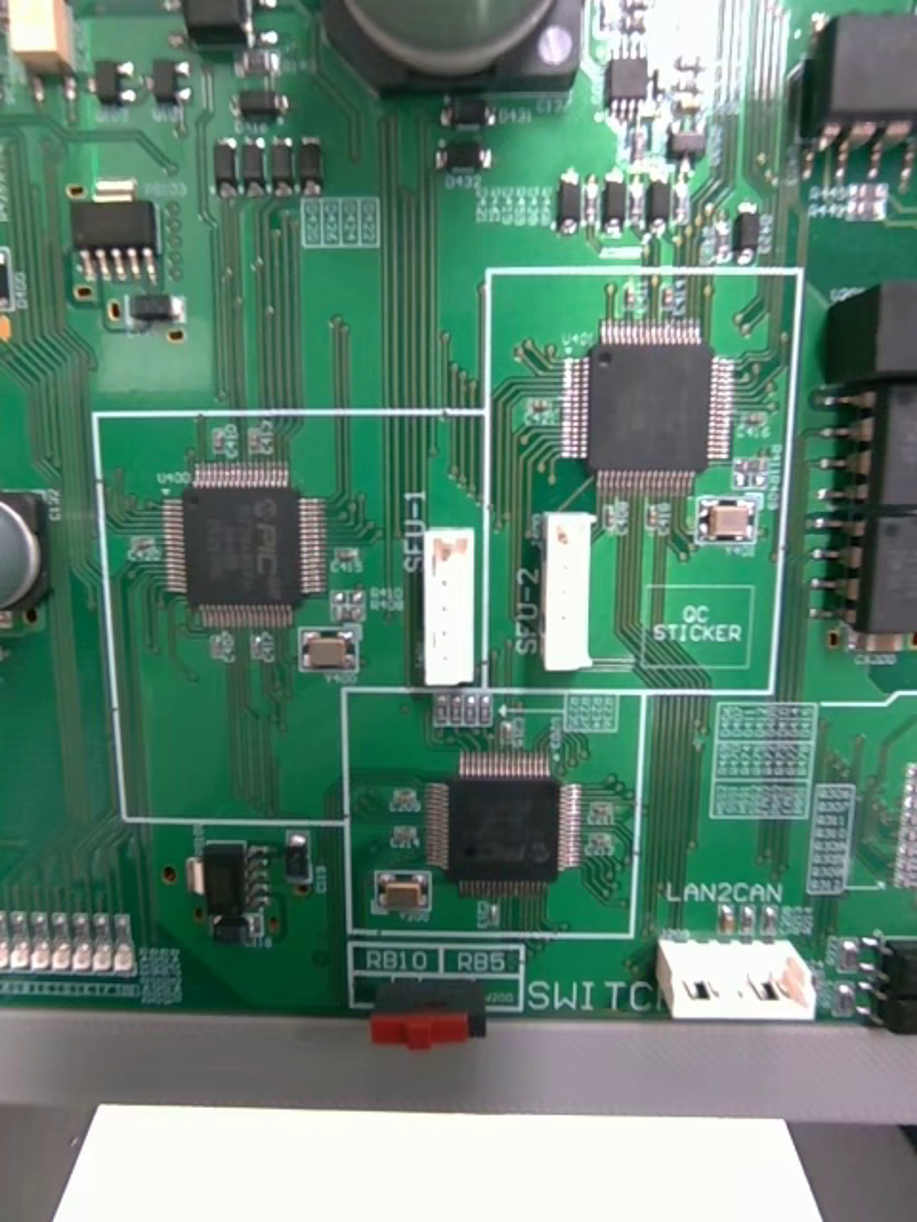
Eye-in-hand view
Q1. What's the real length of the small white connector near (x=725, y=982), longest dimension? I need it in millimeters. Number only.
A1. 13

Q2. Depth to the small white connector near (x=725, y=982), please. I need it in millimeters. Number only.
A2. 66

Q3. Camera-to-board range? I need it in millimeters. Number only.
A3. 64

